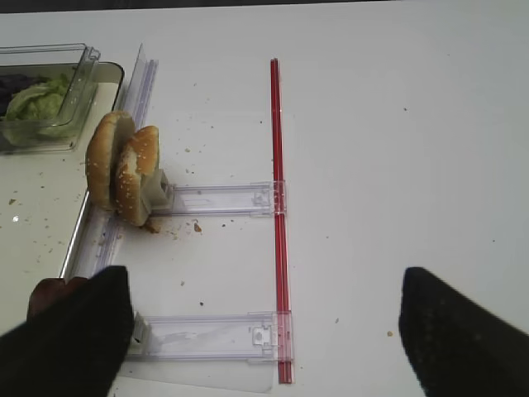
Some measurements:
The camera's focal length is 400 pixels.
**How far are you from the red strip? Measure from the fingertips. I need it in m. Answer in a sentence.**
The gap is 0.248 m.

